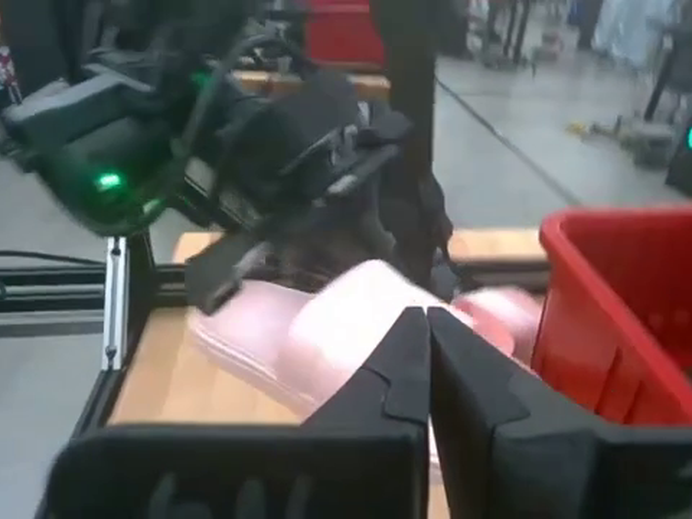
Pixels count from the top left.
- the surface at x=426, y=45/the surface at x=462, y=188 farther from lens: surface at x=462, y=188
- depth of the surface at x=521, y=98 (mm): 4991
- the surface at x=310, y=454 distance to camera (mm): 35
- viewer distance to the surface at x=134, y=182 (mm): 267
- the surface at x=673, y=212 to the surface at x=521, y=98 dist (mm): 5101
